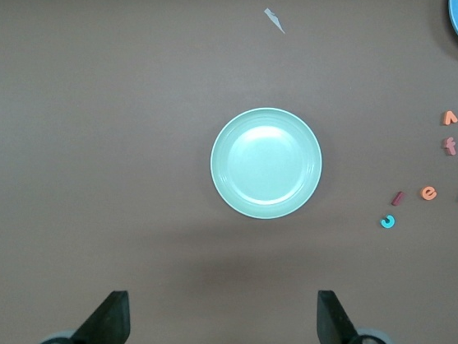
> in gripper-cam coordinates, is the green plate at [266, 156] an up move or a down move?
up
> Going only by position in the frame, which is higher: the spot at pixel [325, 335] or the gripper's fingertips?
the gripper's fingertips
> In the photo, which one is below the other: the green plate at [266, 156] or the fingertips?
the fingertips
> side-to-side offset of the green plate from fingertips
right 5.1 centimetres
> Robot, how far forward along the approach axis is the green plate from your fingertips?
approximately 42.7 centimetres
